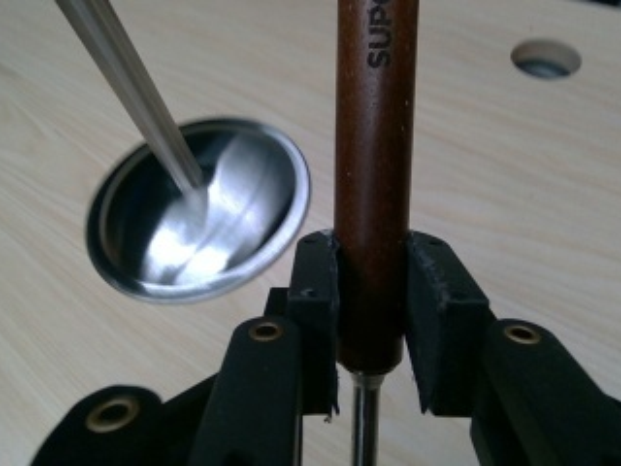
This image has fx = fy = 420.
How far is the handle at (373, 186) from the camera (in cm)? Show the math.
Physical size ~ 1.6 cm
Edge pixels: (336, 185), (410, 187)
Size in pixels = sqrt((410 - 336)**2 + (187 - 185)**2) = 74 px
Depth = focal length * physical size / size in pixels = 420 * 1.6 / 74 = 9.1 cm
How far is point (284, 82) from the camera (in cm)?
32.7
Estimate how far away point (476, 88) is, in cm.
30.1
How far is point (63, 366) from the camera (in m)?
0.23
